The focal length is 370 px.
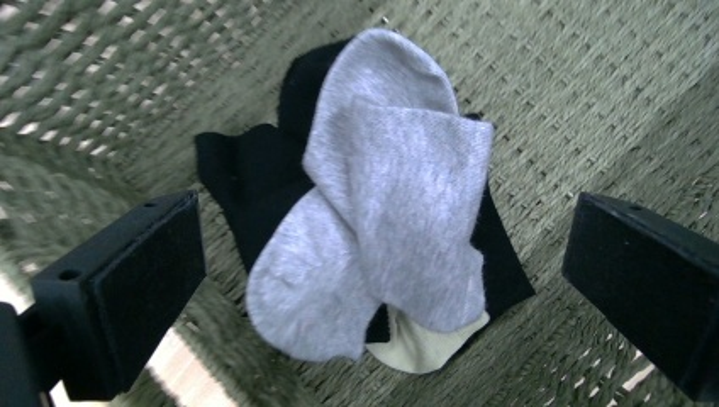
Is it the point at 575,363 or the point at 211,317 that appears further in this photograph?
the point at 575,363

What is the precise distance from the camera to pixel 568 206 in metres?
0.212

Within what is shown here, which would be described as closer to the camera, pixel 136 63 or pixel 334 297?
pixel 334 297

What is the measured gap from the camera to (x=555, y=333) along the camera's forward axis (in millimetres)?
206

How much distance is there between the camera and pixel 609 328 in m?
0.205

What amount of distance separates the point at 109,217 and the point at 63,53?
7.3 cm

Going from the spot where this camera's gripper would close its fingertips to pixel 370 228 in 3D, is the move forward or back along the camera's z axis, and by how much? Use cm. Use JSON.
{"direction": "forward", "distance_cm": 3.9}

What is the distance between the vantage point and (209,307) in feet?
0.587

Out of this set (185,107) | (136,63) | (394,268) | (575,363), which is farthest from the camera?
(185,107)

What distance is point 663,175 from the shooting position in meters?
0.211

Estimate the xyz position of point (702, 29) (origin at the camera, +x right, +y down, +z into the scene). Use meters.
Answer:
(0.204, -0.104, 0.219)

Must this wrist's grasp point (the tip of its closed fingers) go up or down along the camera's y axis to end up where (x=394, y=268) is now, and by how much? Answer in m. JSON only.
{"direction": "down", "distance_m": 0.025}

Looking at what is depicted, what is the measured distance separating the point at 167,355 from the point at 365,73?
199 mm

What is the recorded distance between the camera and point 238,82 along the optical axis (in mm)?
230

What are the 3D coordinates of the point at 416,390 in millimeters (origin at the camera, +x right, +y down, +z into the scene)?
(32, 106, 207)

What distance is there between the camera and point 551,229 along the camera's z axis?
212mm

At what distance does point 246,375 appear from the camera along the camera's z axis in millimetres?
160

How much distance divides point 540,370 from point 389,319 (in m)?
0.094

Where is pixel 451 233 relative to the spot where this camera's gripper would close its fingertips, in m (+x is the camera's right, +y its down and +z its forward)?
(0.025, 0.009, 0.028)

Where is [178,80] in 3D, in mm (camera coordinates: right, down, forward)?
(-105, -72, 213)

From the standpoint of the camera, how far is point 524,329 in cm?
20.7

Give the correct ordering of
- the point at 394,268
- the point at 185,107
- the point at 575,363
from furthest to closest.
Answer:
1. the point at 185,107
2. the point at 575,363
3. the point at 394,268

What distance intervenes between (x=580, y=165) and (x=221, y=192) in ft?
0.661

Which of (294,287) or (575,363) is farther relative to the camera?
(575,363)

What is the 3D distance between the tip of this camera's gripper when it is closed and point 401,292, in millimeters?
53

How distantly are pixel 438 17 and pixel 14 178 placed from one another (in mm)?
227
